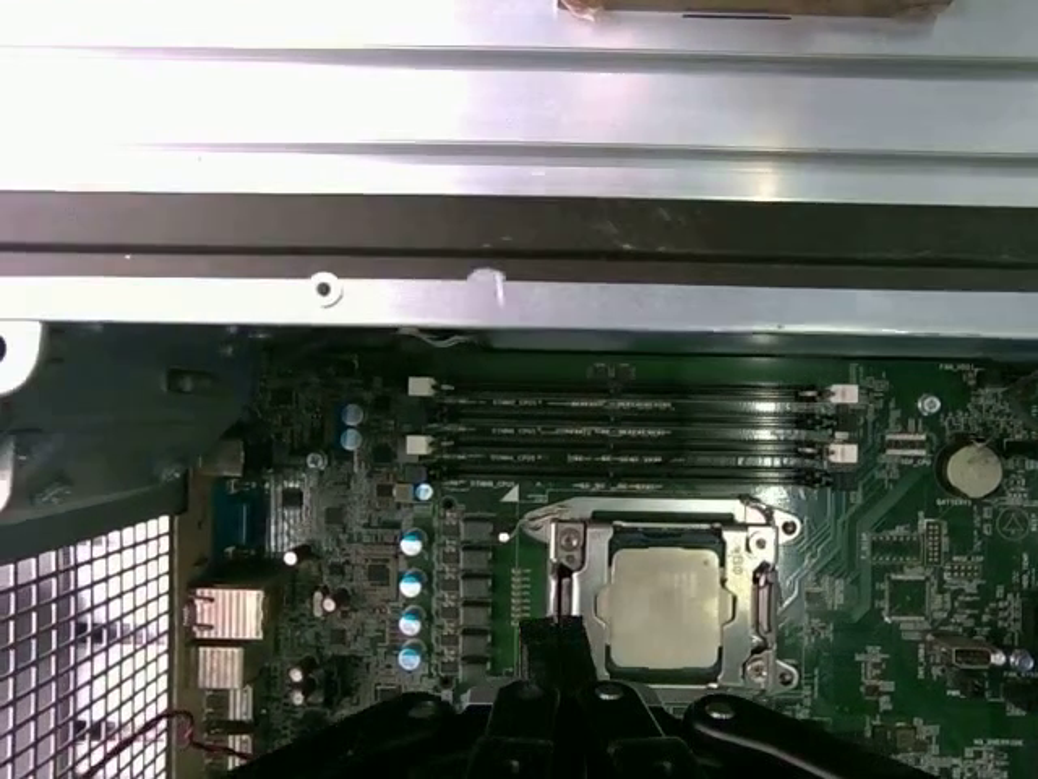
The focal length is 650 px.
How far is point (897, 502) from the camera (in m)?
0.24
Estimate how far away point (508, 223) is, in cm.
8.9
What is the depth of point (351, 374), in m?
0.24
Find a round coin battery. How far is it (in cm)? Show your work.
Pixel: (970, 471)
Endpoints: (946, 485), (1000, 458)
Size in the image = √((1000 - 946)² + (485 - 458)²) = 60 px
Actual size ≈ 2.2 cm
Depth = focal length · actual size / size in the image = 650 · 2.2 / 60 = 23.8 cm
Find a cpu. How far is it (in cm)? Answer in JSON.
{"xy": [665, 588], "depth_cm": 22.9}
